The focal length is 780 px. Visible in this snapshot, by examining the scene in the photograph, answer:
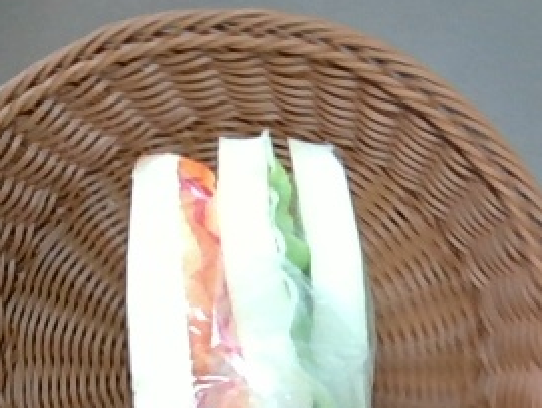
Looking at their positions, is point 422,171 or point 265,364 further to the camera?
point 422,171

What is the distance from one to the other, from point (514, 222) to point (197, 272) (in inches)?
7.33

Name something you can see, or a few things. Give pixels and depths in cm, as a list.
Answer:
- sandwich (245, 392): 12.9 cm
- basket (478, 314): 34.2 cm

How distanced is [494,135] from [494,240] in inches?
1.76

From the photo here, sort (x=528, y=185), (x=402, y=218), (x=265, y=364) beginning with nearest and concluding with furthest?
(x=265, y=364) → (x=528, y=185) → (x=402, y=218)

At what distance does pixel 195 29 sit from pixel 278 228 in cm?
18.4

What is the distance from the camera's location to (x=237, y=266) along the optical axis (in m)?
0.148

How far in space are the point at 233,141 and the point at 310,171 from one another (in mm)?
18

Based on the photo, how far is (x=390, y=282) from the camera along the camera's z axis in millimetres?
344

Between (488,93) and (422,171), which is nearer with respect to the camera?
(422,171)

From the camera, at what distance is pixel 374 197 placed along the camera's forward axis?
349 mm

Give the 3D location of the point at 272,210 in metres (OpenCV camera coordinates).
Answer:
(0.000, 0.002, 0.160)

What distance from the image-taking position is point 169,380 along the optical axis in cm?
13.4

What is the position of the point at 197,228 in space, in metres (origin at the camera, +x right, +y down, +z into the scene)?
(-0.014, 0.005, 0.156)

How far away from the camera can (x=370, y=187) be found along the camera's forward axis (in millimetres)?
350

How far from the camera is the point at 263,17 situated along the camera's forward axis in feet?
1.041

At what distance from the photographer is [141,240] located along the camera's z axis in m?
0.158

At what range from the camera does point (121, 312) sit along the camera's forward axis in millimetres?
357
